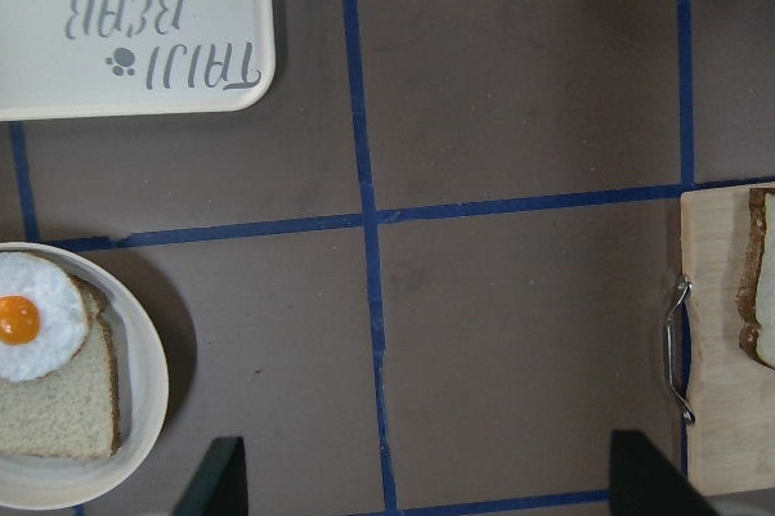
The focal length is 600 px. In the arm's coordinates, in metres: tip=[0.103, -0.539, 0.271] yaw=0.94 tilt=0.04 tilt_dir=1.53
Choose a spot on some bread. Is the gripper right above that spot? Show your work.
Bread: pixel (765, 282)
Going straight down, the gripper lands at: (382, 275)
Offset right in the picture ≈ 0.274 m
Offset up in the picture ≈ -0.009 m
Picture right, in the arm's axes = (cos(yaw), sin(yaw)) = (cos(0.94), sin(0.94)) = (0.590, 0.808)
Picture up, in the arm's axes = (-sin(yaw), cos(yaw)) = (-0.808, 0.590)
Move = offset right × picture right + offset up × picture up = 0.274 × (0.590, 0.808) + (-0.009) × (-0.808, 0.590) = (0.169, 0.216) m
Goal = tip + move = (0.103, -0.539) + (0.169, 0.216) = (0.272, -0.323) m
Distance to move = √(0.169² + 0.216²) = 0.274 m
Lined up (within 0.02 m)? 0.274 ≥ 0.02, so no
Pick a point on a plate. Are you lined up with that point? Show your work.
Plate: pixel (32, 483)
Going straight down, the gripper lands at: (382, 275)
Offset right in the picture ≈ -0.270 m
Offset up in the picture ≈ -0.150 m
Picture right, in the arm's axes = (cos(yaw), sin(yaw)) = (cos(0.94), sin(0.94)) = (0.590, 0.808)
Picture up, in the arm's axes = (-sin(yaw), cos(yaw)) = (-0.808, 0.590)
Move = offset right × picture right + offset up × picture up = -0.270 × (0.590, 0.808) + (-0.150) × (-0.808, 0.590) = (-0.038, -0.307) m
Goal = tip + move = (0.103, -0.539) + (-0.038, -0.307) = (0.065, -0.846) m
Distance to move = √((-0.038)² + (-0.307)²) = 0.309 m
Lined up (within 0.02 m)? 0.309 ≥ 0.02, so no
